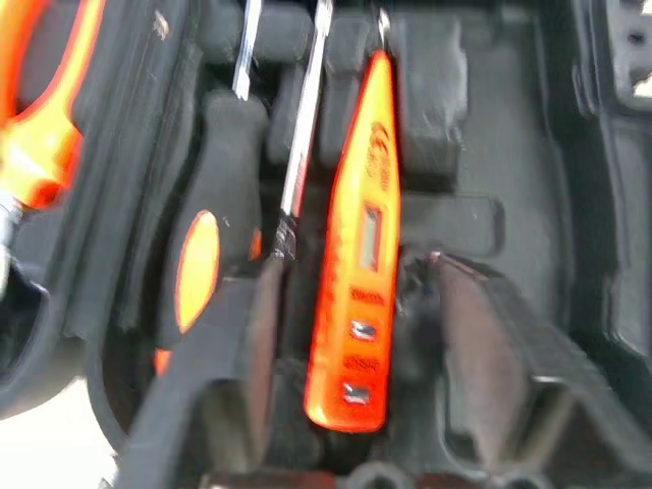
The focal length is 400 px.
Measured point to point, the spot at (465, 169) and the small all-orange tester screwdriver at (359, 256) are 0.05 m apart.
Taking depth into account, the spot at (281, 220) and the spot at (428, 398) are 0.06 m apart.
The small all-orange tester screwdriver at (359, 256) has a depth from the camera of 0.10 m.
